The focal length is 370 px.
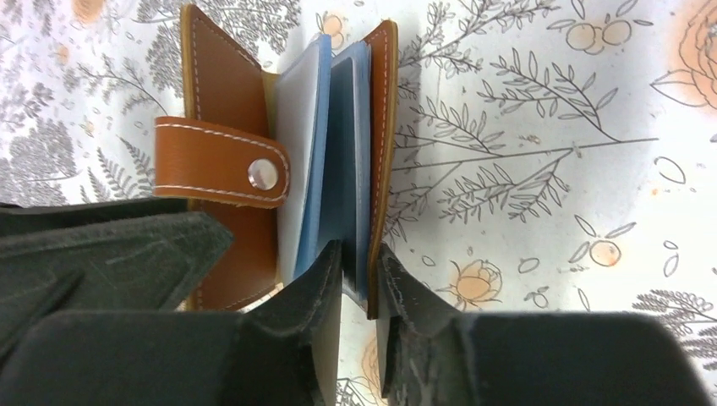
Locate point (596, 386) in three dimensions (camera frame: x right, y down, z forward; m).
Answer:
(0.019, 0.015, 0.030)

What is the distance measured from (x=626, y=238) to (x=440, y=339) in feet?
0.389

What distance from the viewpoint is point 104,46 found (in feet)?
0.837

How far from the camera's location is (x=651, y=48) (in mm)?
120

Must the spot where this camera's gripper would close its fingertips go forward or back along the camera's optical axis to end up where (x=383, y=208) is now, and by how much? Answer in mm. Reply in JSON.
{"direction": "back", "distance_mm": 20}

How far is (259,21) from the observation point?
192mm

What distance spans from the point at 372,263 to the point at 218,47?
3.64 inches

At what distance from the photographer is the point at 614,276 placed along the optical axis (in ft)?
0.420

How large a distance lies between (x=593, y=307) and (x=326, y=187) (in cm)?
10.9

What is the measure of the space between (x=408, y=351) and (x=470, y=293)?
0.097m

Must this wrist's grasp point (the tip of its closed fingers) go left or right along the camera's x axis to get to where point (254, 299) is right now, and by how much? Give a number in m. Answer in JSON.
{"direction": "left", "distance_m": 0.042}

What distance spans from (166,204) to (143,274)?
47 mm

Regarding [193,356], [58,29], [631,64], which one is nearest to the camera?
[193,356]

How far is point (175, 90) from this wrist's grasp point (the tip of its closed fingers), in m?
0.164

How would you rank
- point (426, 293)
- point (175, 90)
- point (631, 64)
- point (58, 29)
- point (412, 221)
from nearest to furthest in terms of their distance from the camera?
point (426, 293) → point (631, 64) → point (412, 221) → point (175, 90) → point (58, 29)

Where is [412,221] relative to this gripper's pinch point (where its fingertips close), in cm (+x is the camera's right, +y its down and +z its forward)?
(2.3, -1.2, 1.1)

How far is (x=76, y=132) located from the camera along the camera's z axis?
0.277 m

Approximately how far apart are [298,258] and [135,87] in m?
0.195

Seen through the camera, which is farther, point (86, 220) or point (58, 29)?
point (58, 29)

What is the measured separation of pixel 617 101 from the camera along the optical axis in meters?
0.125

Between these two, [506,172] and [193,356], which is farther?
[506,172]

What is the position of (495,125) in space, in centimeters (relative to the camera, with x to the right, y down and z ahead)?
(5.2, -3.2, 14.3)

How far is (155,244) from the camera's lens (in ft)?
0.310

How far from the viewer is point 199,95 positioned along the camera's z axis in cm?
11.6

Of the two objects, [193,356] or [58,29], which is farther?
[58,29]

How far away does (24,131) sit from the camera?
314mm

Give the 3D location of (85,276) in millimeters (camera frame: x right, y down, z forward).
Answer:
(-69, 17, 90)
